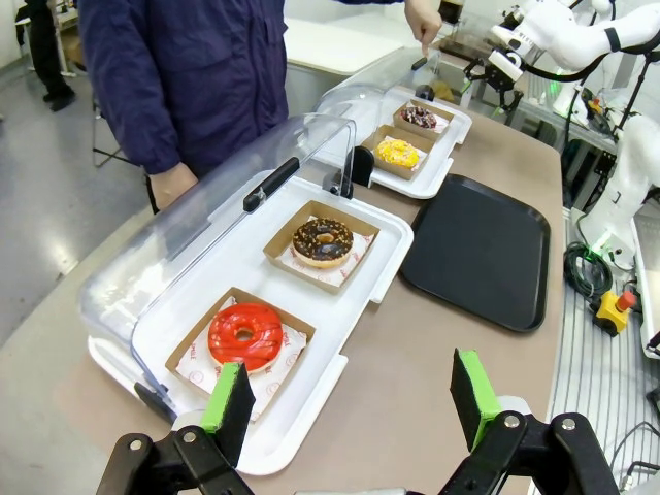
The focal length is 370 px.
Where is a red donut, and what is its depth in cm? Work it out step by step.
Pixel: (245, 334)
Opposite edges: (210, 324), (280, 346)
Size in pixels = sqrt((280 - 210)**2 + (346 - 324)**2) = 73 px
True size ~ 9.2 cm
Distance = focal length * true size / size in pixels = 370 * 9.2 / 73 = 46.6 cm
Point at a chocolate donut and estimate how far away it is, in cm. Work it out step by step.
Pixel: (324, 241)
Opposite edges: (293, 242), (352, 242)
Size in pixels = 352 - 293 = 59 px
True size ~ 9.0 cm
Distance = focal length * true size / size in pixels = 370 * 9.0 / 59 = 56.4 cm
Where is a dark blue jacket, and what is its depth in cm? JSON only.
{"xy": [187, 72], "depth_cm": 54.1}
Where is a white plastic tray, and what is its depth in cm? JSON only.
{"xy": [234, 263], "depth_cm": 54.9}
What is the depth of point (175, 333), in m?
0.460
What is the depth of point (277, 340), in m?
0.443
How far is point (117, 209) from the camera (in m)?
1.805
